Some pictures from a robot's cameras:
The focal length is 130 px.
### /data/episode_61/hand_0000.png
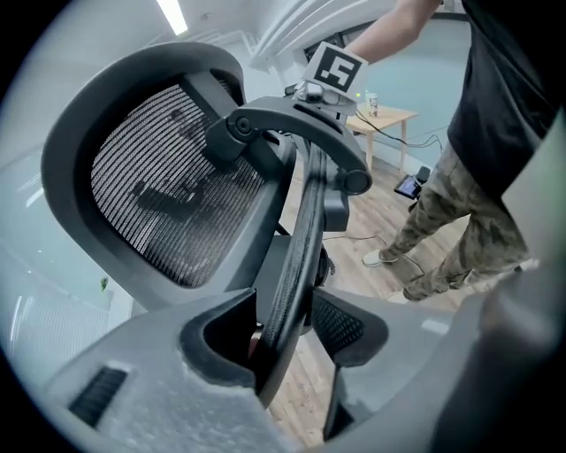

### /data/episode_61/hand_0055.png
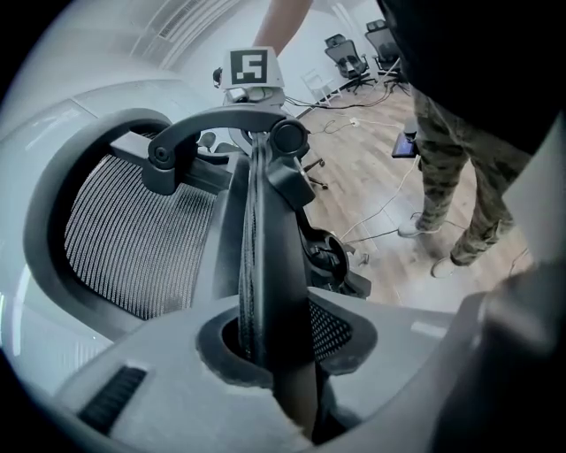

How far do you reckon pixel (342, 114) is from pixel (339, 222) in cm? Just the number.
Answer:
186.9
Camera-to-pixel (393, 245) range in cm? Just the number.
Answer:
76.0
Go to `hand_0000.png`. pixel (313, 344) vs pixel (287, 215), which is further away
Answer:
pixel (287, 215)
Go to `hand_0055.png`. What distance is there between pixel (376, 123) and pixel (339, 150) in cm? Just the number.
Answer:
61.8
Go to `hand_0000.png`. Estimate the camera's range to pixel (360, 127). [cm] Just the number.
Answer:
77.0
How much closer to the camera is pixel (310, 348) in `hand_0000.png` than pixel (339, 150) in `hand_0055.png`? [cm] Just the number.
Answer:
69.5
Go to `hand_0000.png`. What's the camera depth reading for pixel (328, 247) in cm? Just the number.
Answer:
111.5
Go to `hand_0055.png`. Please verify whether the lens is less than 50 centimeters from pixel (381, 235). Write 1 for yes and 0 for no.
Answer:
0
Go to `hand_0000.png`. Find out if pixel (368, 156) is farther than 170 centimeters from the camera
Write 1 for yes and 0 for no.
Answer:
0
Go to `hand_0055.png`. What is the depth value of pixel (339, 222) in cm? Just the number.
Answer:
109.9
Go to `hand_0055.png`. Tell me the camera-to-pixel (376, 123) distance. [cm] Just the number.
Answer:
118.2
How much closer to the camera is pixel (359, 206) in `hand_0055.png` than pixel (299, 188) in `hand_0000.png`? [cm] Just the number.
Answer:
65.5
